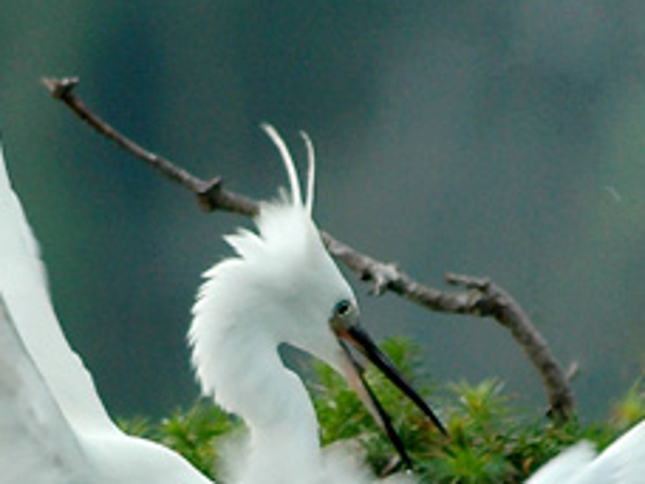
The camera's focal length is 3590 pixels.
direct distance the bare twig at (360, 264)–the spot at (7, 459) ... 0.19 m.
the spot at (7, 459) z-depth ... 1.48 m.
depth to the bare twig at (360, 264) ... 1.56 m.
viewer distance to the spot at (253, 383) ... 1.53 m.
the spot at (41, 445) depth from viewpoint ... 1.47 m.
